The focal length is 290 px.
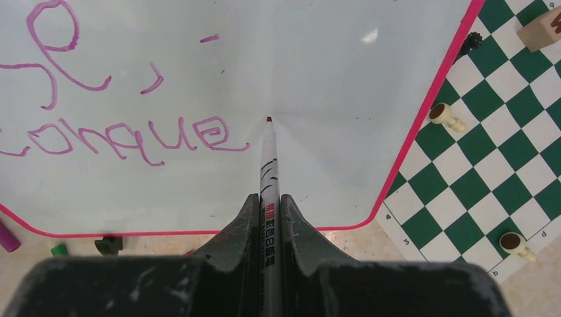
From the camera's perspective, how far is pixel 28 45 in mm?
145

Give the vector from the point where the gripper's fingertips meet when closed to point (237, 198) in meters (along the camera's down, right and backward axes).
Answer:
(0.014, -0.035, -0.112)

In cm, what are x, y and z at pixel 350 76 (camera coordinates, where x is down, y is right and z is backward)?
(-4.9, 4.0, -16.6)

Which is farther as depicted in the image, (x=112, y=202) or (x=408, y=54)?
(x=112, y=202)

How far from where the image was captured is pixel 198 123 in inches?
7.45

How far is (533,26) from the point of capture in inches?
12.37

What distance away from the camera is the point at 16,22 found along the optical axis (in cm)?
13.7

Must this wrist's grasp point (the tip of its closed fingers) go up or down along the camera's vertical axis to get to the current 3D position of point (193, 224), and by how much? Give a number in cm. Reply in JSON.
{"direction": "down", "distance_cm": 4.4}

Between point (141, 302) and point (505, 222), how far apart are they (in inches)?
16.47

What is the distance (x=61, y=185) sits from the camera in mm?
234

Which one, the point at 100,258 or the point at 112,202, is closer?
the point at 100,258

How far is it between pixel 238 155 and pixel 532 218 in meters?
0.36

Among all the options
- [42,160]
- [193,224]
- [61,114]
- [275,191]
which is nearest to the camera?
[275,191]

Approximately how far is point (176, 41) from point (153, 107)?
0.164 feet

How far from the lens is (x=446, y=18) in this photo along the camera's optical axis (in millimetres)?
143

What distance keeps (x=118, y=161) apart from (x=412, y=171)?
29.8 cm

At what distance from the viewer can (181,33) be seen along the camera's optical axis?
143mm

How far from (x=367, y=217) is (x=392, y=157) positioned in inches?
3.59

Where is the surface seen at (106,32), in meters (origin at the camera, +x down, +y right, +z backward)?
(-0.064, -0.087, -0.141)

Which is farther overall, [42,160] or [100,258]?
[42,160]

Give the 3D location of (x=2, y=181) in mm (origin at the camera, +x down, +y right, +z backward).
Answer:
(17, -224, -228)

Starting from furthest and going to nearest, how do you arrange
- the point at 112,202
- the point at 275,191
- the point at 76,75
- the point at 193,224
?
the point at 193,224 → the point at 112,202 → the point at 76,75 → the point at 275,191

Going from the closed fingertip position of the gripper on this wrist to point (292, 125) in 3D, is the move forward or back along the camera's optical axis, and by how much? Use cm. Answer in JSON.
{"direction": "forward", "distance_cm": 4.5}

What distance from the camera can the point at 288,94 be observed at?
174 mm

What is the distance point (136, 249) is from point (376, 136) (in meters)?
0.29

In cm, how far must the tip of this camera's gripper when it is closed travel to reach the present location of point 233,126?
6.8

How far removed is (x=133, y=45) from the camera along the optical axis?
14.7cm
